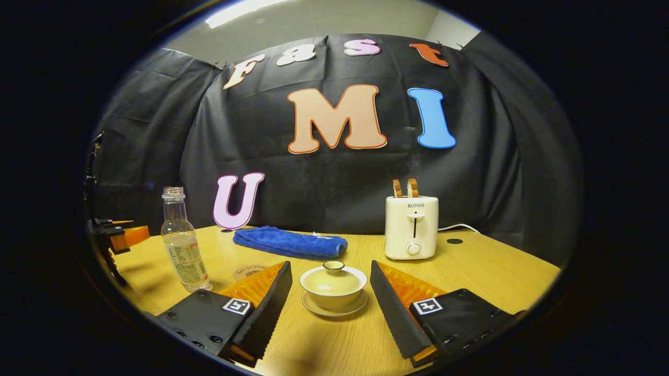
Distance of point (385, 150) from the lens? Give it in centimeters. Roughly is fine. Depth: 64 cm.
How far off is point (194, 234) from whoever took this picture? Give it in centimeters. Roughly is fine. 20 cm.
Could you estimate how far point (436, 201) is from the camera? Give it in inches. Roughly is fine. Close to 14 in.
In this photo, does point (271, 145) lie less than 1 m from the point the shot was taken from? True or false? True.
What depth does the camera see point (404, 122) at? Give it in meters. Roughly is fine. 0.62 m, roughly.
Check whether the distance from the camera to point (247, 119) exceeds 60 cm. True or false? True.
